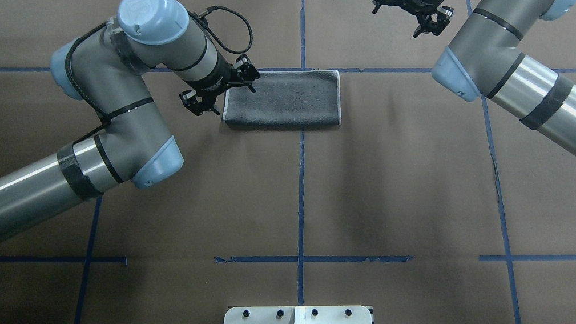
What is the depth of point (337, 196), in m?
0.80
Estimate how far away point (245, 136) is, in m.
0.85
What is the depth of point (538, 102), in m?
0.51
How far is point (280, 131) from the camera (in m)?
0.85
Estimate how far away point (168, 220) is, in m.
0.78
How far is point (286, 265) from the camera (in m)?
0.75
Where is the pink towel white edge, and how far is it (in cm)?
(282, 97), 86.2 cm
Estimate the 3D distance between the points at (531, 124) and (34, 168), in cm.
64.8
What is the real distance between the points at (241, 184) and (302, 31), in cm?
38.0
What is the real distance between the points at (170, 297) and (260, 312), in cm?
16.9
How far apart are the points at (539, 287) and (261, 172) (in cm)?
56.8
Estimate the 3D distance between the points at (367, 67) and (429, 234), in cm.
37.6
